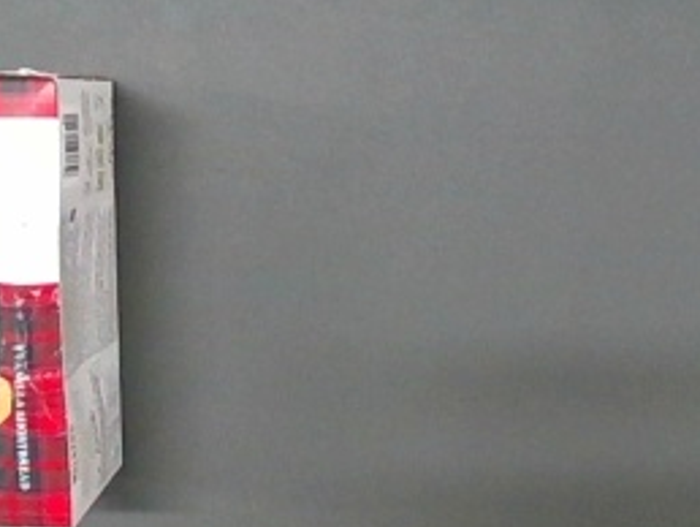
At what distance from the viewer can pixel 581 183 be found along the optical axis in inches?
21.04

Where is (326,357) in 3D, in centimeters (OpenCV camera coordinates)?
(-1.2, 4.9, 55.1)

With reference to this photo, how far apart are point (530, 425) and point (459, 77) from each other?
18.5 cm

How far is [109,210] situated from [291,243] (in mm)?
92

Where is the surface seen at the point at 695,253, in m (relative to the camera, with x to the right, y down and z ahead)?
(0.178, -0.005, 0.539)

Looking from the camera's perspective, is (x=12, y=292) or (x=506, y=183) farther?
(x=506, y=183)

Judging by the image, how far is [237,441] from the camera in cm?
55.7

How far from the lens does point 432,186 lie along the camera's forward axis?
53.6 centimetres

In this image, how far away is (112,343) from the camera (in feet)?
1.739

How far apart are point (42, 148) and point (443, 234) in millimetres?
206

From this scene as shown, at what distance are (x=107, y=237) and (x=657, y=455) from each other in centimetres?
30.9

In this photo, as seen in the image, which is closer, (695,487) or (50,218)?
(50,218)

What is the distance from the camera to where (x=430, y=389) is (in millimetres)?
553

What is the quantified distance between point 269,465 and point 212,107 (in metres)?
0.190

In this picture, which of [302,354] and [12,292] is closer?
[12,292]

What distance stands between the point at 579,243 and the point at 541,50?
9.9 centimetres

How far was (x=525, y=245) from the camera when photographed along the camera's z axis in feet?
1.771

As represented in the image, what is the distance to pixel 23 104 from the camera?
0.440 meters

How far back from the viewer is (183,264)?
54.3cm

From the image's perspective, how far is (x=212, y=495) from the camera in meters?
0.563

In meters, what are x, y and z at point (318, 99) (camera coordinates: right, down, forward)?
(-0.015, -0.081, 0.530)
